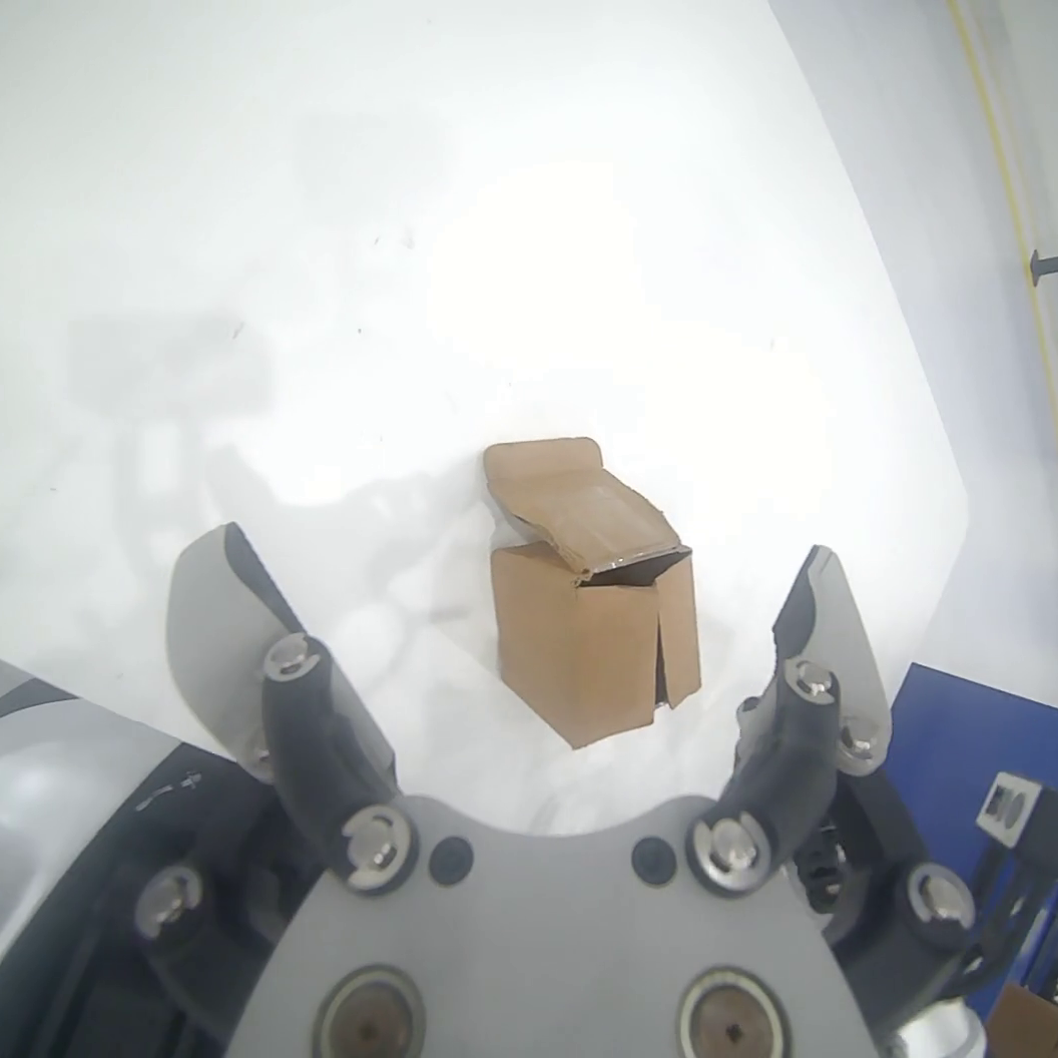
Give an estimate of the overall length of the cardboard seen at (596, 607). Use millimetres. Format: JSON -> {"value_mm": 163}
Tell me if the cardboard seen at (596, 607) would slide into a 240 mm opening without touching the sides. Format: JSON -> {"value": true}
What distance is the cardboard seen at (596, 607) from the camera at, in millimetres? Format: JSON -> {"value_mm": 216}
